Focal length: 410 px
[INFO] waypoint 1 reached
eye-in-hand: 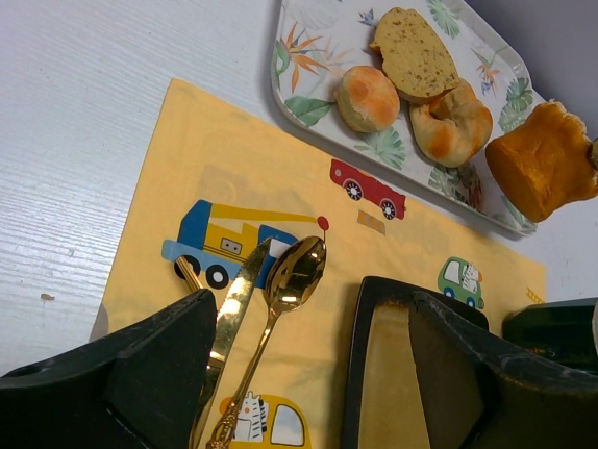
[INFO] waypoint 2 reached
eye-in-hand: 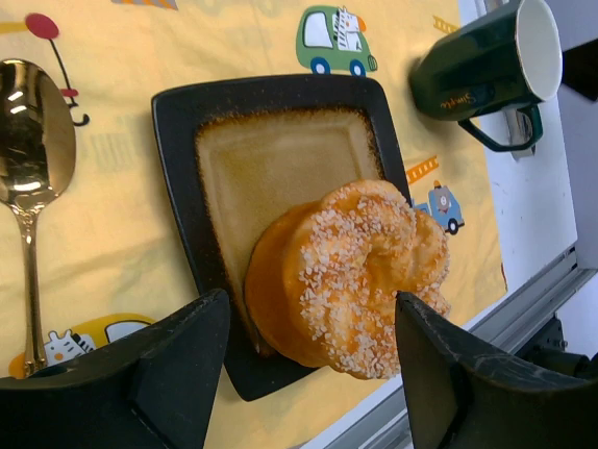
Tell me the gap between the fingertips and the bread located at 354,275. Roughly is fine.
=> Close to 71 millimetres.
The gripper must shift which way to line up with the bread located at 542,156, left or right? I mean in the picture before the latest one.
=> Should be right.
